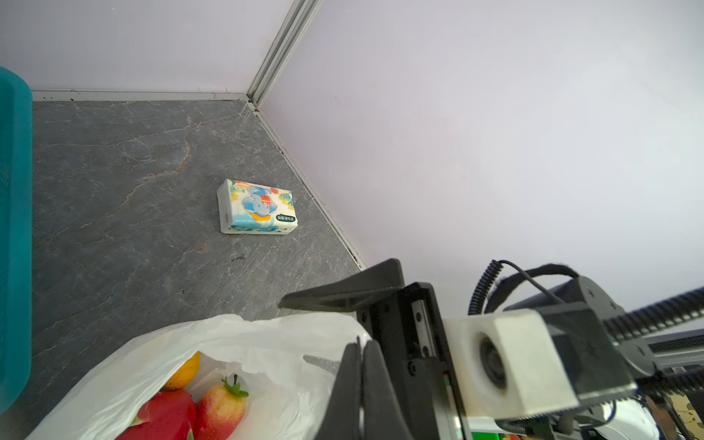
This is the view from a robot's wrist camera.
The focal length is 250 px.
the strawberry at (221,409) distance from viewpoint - 316 mm
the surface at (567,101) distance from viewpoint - 456 mm
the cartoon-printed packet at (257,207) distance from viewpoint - 482 mm
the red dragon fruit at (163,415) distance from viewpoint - 268 mm
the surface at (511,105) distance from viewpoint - 492 mm
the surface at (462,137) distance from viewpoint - 548 mm
